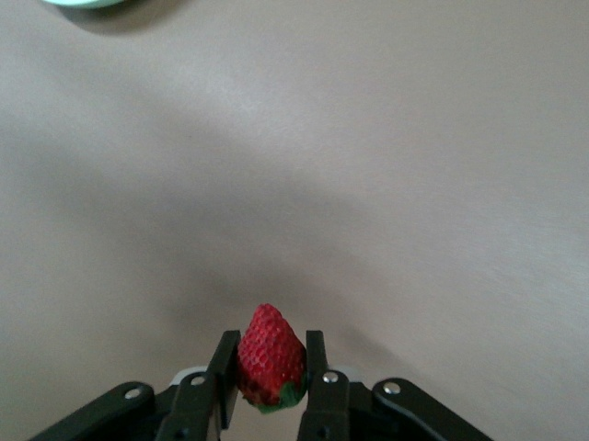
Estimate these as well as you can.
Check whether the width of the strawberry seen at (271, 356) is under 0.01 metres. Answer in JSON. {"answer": false}
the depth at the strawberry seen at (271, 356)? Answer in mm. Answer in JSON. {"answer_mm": 132}
